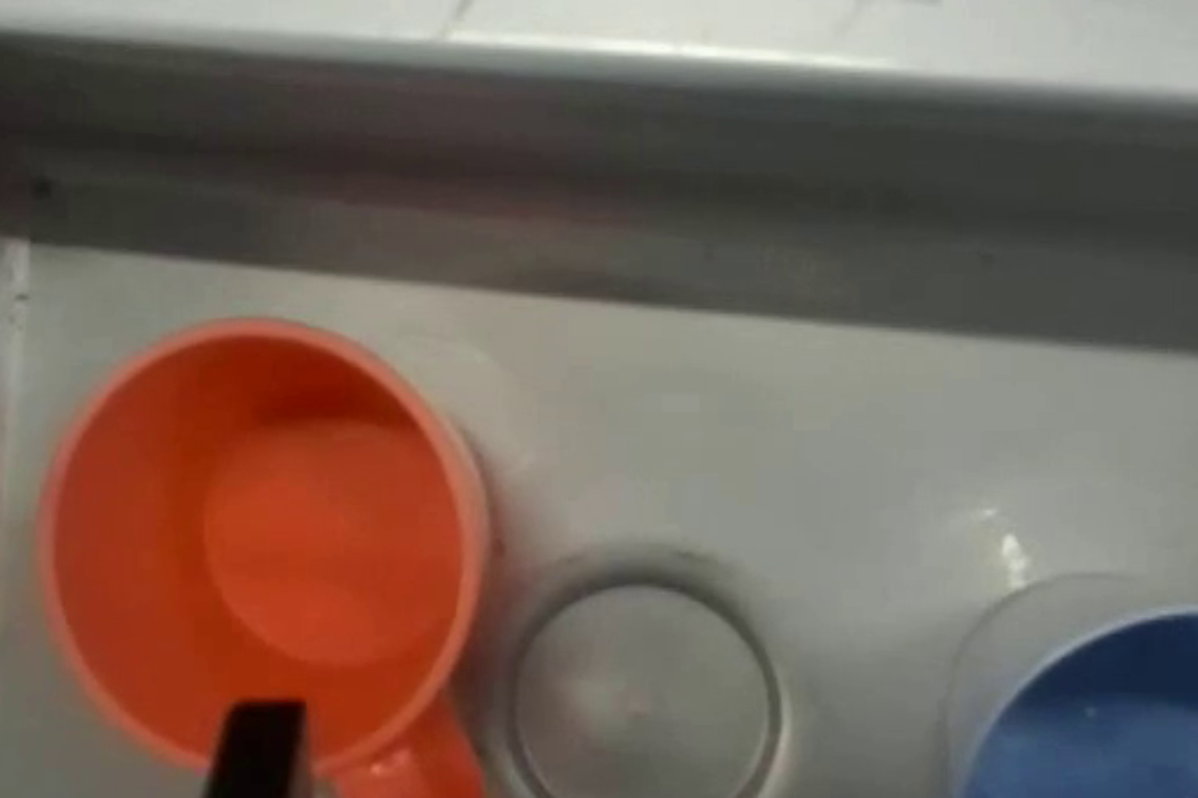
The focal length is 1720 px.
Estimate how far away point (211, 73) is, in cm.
19.6
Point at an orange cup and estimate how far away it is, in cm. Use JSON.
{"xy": [260, 511], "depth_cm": 25.8}
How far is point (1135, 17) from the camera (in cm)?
16.4
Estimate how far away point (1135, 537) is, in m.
0.235
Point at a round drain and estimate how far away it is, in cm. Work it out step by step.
Location: (644, 682)
Endpoints: (511, 713), (775, 713)
Apparent span = 775 - 511 = 264 px
Actual span ≈ 3.9 cm
Depth = focal length × actual span / apparent span = 1720 × 3.9 / 264 = 25.4 cm
